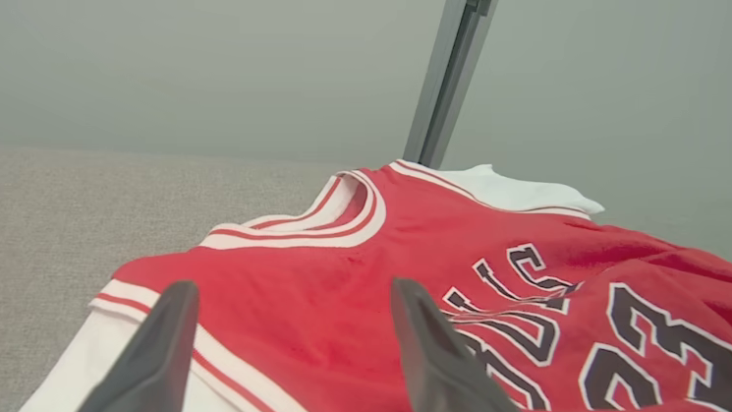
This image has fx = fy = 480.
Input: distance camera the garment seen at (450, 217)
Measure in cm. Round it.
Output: Maybe 33 cm.
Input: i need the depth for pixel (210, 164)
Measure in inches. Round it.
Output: About 15 in from the camera.
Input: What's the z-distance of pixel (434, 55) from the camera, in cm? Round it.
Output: Roughly 70 cm from the viewpoint.
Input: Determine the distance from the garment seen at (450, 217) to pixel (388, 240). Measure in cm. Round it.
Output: My estimate is 6 cm.
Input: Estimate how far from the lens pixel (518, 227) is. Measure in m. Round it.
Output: It's about 0.33 m away.
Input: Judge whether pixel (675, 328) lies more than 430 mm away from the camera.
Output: no
